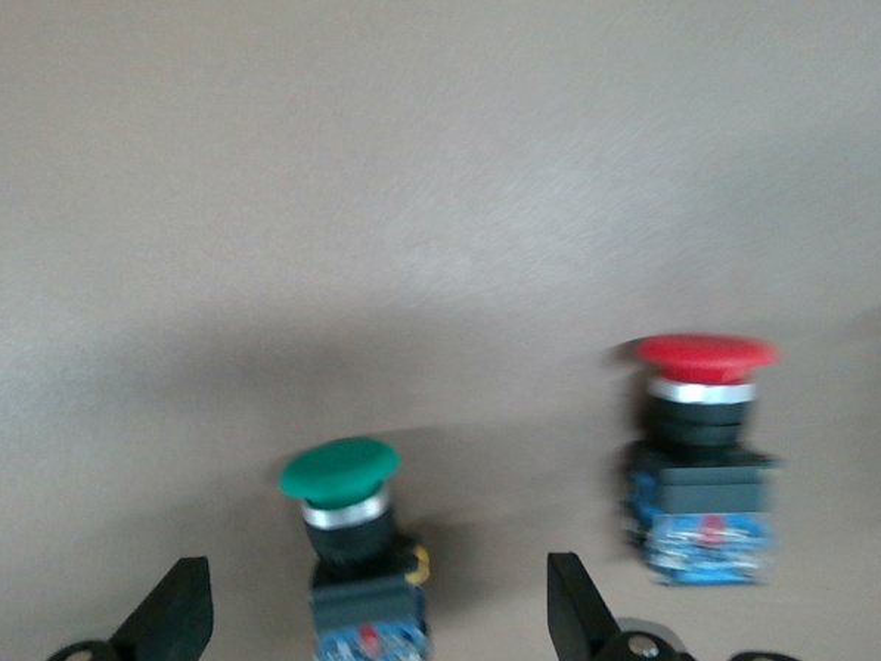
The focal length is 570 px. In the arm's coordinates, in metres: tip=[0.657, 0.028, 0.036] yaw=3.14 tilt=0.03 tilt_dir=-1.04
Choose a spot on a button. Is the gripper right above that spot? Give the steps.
Button: at (359, 574)
Going straight down, the gripper lands at: (382, 545)
Offset right in the image ≈ -0.007 m
Offset up in the image ≈ -0.008 m
Image right, in the arm's axes = (cos(yaw), sin(yaw)) = (cos(3.14), sin(3.14)) = (-1.000, 0.002)
Image up, in the arm's axes = (-sin(yaw), cos(yaw)) = (-0.002, -1.000)
Move = offset right * image right + offset up * image up = -0.007 * (-1.000, 0.002) + (-0.008) * (-0.002, -1.000) = (0.007, 0.008) m
Target = tip + move = (0.657, 0.028) + (0.007, 0.008) = (0.664, 0.036) m
Distance to move = sqrt(0.007^2 + 0.008^2) = 0.011 m
Lined up (within 0.02 m)? 0.011 < 0.02, so yes
